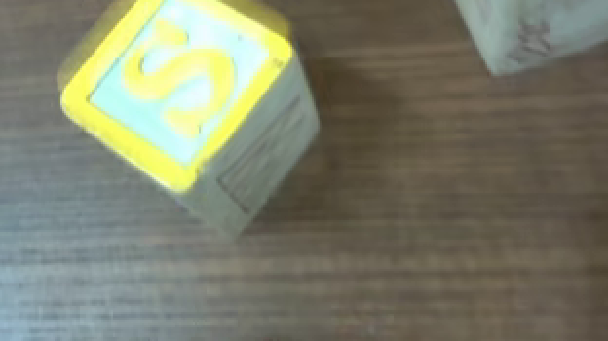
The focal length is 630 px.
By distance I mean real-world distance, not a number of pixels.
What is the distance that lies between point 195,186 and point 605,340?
72 millimetres

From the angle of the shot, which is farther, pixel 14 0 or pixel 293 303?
pixel 14 0

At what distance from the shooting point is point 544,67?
0.407 ft

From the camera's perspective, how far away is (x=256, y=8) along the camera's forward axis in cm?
13.9

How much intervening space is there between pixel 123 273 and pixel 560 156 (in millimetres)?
86

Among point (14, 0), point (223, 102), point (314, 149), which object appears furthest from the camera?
point (14, 0)

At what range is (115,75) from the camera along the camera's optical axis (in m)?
0.10

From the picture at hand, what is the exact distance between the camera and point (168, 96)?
100mm

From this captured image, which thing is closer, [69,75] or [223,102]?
[223,102]

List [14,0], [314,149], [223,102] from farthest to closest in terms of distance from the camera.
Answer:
[14,0], [314,149], [223,102]

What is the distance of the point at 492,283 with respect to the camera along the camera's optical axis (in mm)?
113

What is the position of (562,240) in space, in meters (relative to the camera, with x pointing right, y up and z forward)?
(0.045, -0.012, 0.114)

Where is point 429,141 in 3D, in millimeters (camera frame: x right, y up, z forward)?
(24, 6, 123)

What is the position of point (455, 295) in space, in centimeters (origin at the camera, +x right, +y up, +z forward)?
(2.6, -2.2, 11.3)

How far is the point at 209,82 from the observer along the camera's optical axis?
10.0 cm

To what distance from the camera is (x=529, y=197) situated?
11.7 centimetres

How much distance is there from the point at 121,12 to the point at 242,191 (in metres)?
0.06

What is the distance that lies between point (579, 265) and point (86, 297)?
0.301 feet

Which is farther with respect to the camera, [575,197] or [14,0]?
[14,0]

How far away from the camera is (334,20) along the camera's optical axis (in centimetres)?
13.5

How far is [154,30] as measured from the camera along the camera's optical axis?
10.4 centimetres

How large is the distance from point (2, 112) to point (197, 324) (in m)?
0.07

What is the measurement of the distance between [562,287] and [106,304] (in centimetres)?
8.4
